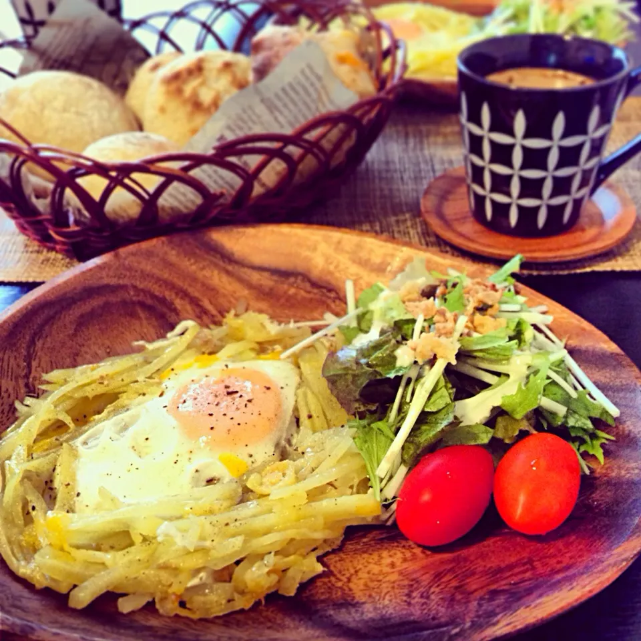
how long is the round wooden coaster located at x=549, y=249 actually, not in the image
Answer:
around 10.3 cm
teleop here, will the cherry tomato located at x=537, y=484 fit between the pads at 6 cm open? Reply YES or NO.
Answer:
YES
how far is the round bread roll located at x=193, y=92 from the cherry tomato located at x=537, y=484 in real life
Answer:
around 27.8 cm
